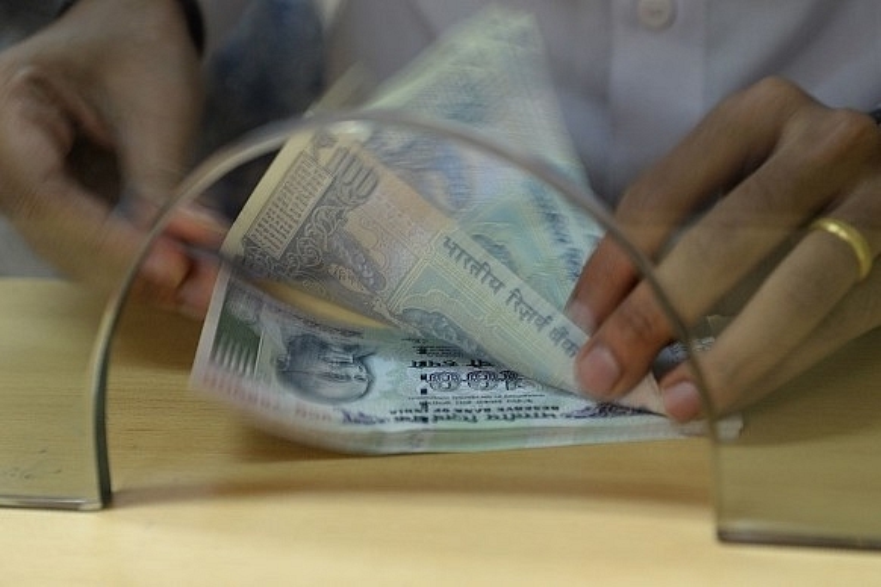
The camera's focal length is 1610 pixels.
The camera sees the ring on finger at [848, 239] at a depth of 445 millimeters.
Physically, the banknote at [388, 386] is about 152 millimeters in length.
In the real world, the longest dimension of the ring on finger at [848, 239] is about 20 millimeters.
